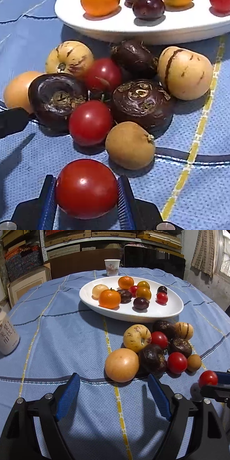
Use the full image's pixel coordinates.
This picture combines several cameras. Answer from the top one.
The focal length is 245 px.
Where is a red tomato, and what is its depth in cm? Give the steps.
Location: (86, 188)
Edge pixels: (55, 188), (118, 188)
Apparent size = 118 - 55 = 63 px
Real size ≈ 3.0 cm
Distance = focal length * real size / apparent size = 245 * 3.0 / 63 = 11.7 cm
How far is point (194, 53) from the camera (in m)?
0.142
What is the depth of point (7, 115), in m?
0.165
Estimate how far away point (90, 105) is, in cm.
15.7
